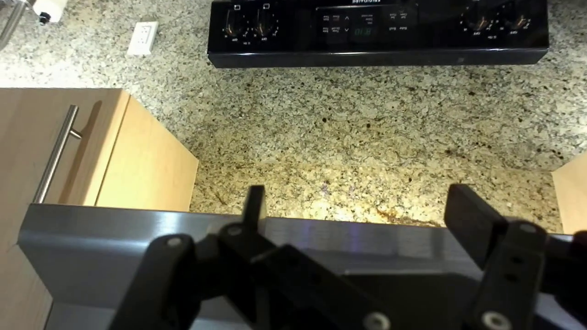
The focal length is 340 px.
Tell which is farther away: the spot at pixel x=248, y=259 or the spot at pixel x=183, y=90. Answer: Measured from the camera, the farther of the spot at pixel x=248, y=259 and the spot at pixel x=183, y=90 is the spot at pixel x=183, y=90.
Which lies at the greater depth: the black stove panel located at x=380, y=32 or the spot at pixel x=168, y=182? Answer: When the black stove panel located at x=380, y=32 and the spot at pixel x=168, y=182 are compared by camera distance, the farther is the black stove panel located at x=380, y=32.
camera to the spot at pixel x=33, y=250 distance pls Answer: The distance from the camera to the spot at pixel x=33, y=250 comes out to 31.0 cm.
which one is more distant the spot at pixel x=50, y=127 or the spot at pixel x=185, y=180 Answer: Seen from the camera, of the spot at pixel x=50, y=127 and the spot at pixel x=185, y=180 the further one is the spot at pixel x=185, y=180.
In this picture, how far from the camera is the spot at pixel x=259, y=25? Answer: The z-distance from the camera to the spot at pixel x=259, y=25 is 80.4 cm.
